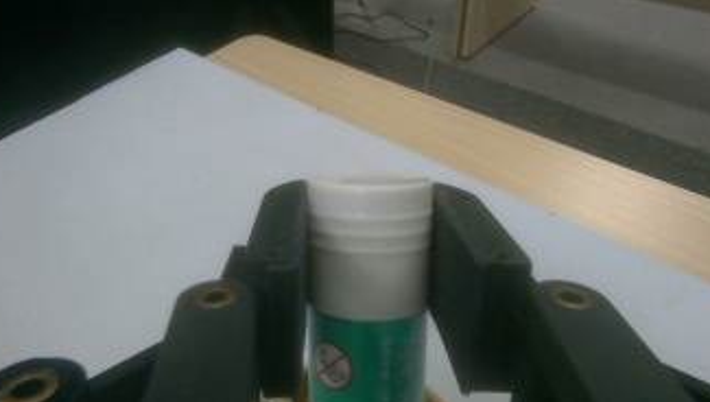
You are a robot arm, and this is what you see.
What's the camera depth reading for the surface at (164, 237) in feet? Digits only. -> 1.0
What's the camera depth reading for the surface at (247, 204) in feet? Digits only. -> 1.1
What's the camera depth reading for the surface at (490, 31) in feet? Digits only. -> 6.2
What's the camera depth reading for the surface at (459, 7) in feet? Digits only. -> 5.5
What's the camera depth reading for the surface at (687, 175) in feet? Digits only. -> 4.6
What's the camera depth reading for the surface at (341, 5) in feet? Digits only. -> 7.2
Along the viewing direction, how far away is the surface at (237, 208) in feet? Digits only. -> 1.1
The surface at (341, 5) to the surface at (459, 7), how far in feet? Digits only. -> 2.4
